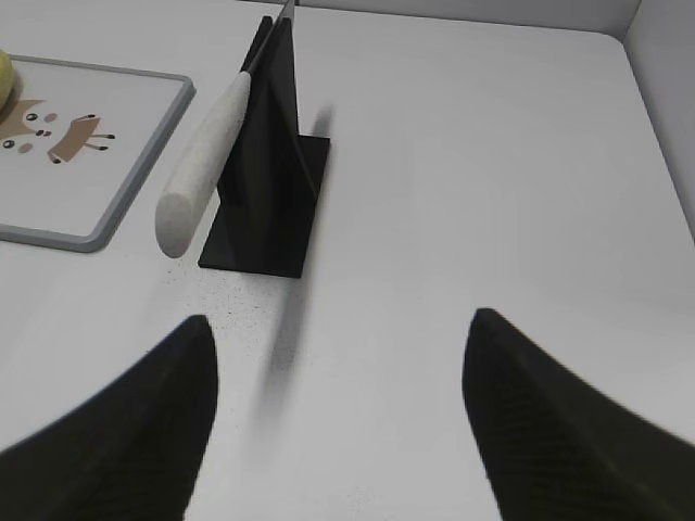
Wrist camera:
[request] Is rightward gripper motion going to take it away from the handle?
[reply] Yes
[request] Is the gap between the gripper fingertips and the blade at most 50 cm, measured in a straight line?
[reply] Yes
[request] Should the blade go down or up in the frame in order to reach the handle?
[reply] Down
